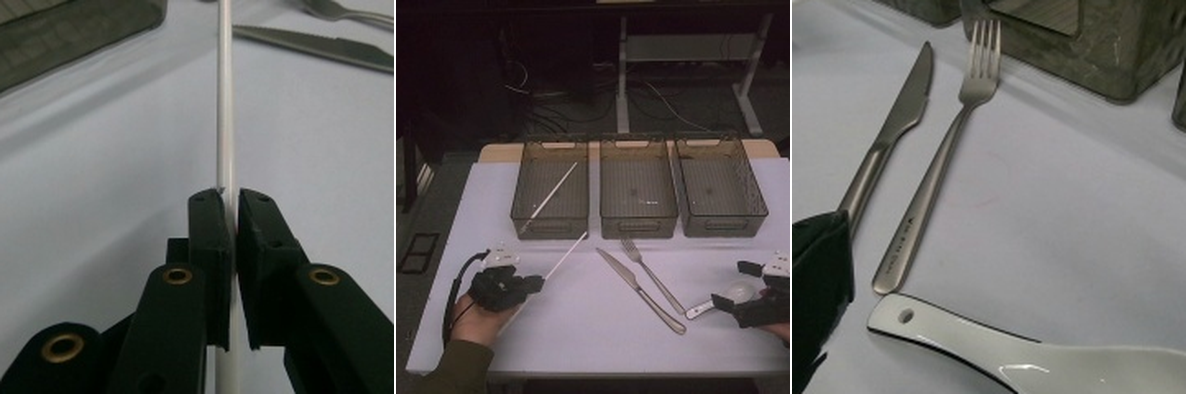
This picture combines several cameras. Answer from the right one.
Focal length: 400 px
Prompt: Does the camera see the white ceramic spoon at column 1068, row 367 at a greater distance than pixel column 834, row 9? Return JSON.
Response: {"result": false}

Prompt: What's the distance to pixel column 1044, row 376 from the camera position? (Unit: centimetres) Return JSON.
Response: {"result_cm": 12.3}

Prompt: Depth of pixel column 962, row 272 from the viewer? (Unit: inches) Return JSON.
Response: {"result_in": 6.6}

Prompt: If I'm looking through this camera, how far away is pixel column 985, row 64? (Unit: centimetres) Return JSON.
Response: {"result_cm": 27.1}

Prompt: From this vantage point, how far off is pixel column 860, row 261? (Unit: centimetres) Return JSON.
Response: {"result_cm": 17.8}

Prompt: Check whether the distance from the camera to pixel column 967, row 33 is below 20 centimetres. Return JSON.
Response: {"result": false}

